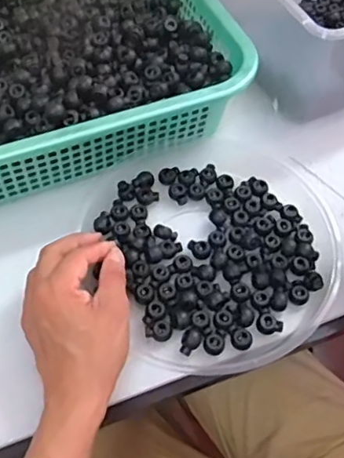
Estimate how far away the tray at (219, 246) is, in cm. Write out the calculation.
Edge pixels: (175, 151), (272, 359)
Physical size ≈ 20.8 cm
Size in the image = √((272 − 175)² + (359 − 151)²) = 230 px
Focal length ≈ 570 px
Depth = focal length × physical size / size in the image = 570 × 20.8 / 230 = 51.5 cm
